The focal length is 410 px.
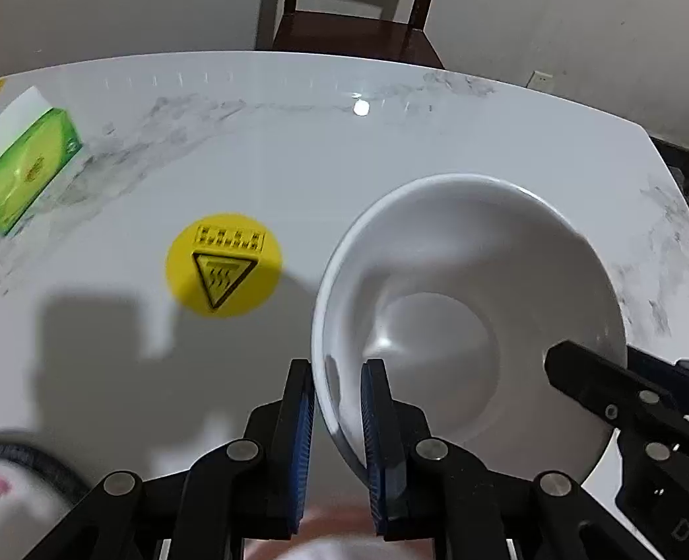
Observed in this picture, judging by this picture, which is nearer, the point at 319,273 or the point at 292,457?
the point at 292,457

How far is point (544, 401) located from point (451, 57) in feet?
3.912

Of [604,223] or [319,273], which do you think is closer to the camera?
[319,273]

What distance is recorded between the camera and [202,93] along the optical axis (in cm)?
41.9

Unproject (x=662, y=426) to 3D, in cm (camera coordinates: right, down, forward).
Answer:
(8.8, 4.1, 8.2)

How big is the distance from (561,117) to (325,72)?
35.7 centimetres

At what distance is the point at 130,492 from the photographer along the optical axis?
0.062 meters

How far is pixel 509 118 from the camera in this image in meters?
0.483

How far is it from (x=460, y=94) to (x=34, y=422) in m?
0.597

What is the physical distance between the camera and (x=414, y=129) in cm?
43.7

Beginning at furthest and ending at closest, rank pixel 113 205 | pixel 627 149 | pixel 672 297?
pixel 627 149
pixel 672 297
pixel 113 205

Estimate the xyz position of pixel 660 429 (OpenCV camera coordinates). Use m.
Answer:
(0.088, 0.042, 0.082)

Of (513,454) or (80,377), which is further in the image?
(80,377)

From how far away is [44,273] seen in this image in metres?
0.291

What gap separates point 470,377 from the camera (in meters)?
0.165

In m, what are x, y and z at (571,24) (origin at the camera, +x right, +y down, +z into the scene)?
(0.720, -0.796, 0.946)

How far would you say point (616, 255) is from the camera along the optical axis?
15.86 inches

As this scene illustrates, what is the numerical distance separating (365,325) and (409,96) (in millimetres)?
400

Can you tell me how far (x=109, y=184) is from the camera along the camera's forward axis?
0.343 metres

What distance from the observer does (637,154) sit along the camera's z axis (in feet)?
1.714

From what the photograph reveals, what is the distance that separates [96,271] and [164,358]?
10.4 cm

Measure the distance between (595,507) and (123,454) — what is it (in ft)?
0.947

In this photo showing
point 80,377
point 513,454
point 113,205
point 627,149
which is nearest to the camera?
point 513,454
